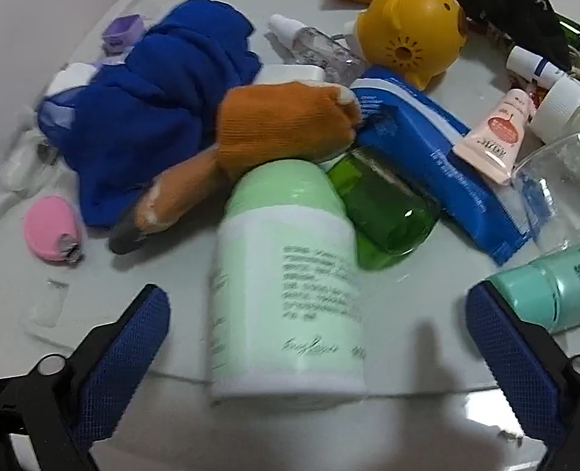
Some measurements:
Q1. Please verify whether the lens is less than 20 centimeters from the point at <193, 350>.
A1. yes

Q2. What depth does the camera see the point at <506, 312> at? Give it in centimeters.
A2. 8.7 centimeters

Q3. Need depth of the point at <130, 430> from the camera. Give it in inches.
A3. 5.1 inches

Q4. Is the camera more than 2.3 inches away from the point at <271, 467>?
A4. yes

